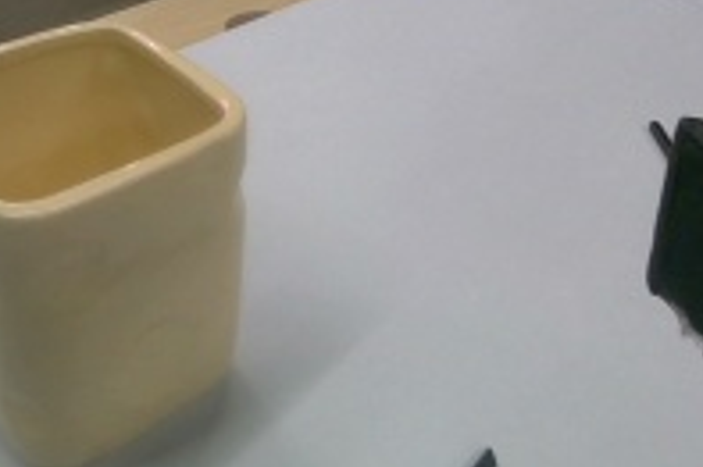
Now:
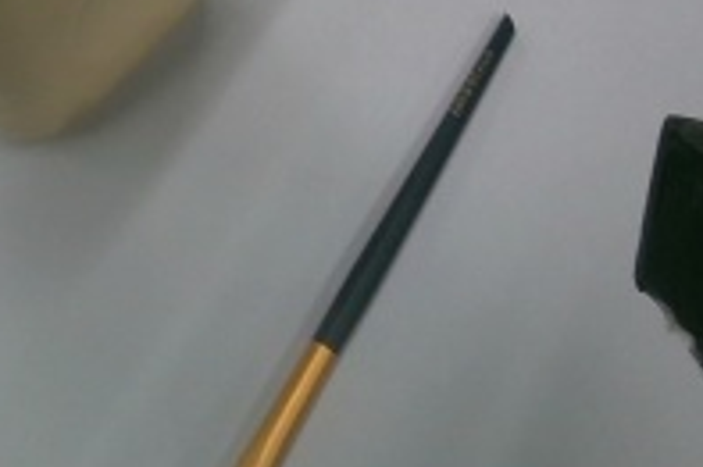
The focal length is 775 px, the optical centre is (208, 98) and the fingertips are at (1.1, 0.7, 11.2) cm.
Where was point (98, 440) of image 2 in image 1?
out of view
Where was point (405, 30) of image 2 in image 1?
[397, 443]
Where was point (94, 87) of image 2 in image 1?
[120, 431]
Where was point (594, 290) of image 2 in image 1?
out of view
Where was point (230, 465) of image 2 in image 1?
out of view
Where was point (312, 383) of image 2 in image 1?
out of view
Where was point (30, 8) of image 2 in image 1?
[91, 331]
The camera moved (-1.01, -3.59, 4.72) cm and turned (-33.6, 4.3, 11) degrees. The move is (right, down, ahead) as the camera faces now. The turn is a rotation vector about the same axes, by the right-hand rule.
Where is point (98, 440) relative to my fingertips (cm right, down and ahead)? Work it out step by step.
Same point in image 1: out of view, so can't triangulate
Estimated depth ≈ 18.5 cm
Right of the camera = (x − centre x) × depth / focal length = (98 − 208) × 18.5 / 775 = -2.6 cm
Down from the camera = (y − centre y) × depth / focal length = (440 − 98) × 18.5 / 775 = 8.2 cm
Offset = (right, down, depth) − fingertips = (-2.6, 8.2, 18.5) − (1.1, 0.7, 11.2) = (-3.7, 7.5, 7.3) cm
Would the fingertips close on that exact spot? no
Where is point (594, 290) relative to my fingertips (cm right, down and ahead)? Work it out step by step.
Same point in image 1: out of view, so can't triangulate
Estimated depth ≈ 19.2 cm
Right of the camera = (x − centre x) × depth / focal length = (594 − 208) × 19.2 / 775 = 9.6 cm
Down from the camera = (y − centre y) × depth / focal length = (290 − 98) × 19.2 / 775 = 4.8 cm
Offset = (right, down, depth) − fingertips = (9.6, 4.8, 19.2) − (1.1, 0.7, 11.2) = (8.5, 4.1, 8.0) cm
Would the fingertips close on that exact spot? no
